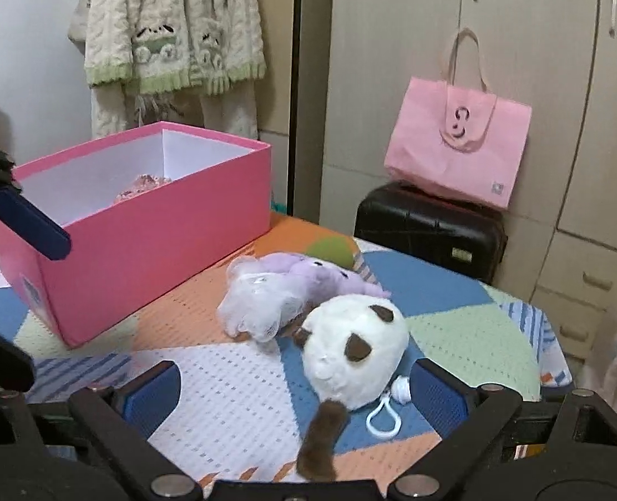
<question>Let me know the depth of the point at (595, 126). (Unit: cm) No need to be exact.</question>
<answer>79</answer>
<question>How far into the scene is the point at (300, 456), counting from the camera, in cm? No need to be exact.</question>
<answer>24</answer>
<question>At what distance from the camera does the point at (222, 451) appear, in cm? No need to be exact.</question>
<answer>24</answer>
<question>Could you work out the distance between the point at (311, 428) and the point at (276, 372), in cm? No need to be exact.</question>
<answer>6</answer>
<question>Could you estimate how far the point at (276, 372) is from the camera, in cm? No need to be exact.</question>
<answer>30</answer>
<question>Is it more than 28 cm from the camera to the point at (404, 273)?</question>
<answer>yes</answer>
